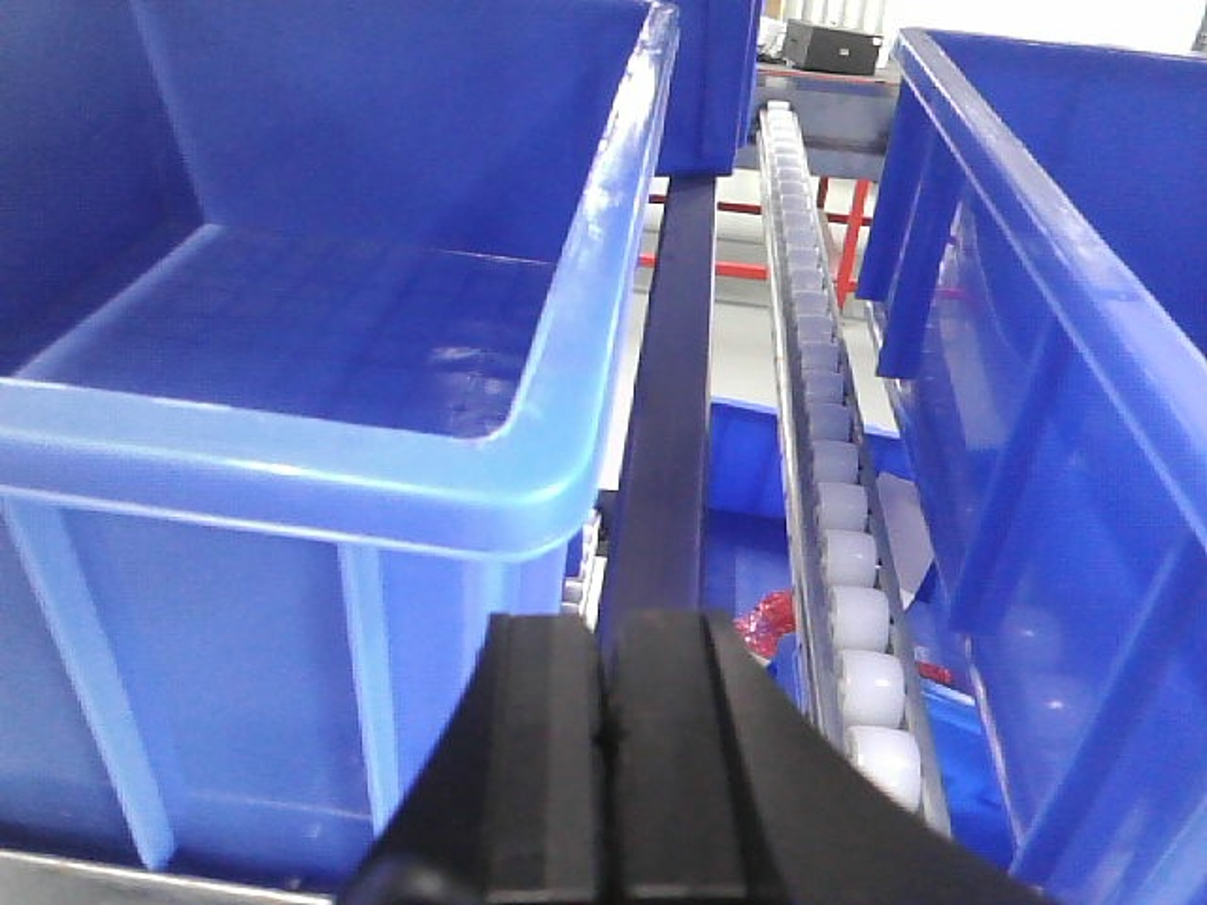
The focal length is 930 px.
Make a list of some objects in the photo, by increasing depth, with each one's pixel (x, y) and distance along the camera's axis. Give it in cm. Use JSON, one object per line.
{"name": "blue plastic bin", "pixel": [1036, 261], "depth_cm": 28.8}
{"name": "blue plastic bin", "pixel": [312, 312], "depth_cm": 54.9}
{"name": "blue plastic bin", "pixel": [715, 63], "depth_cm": 67.5}

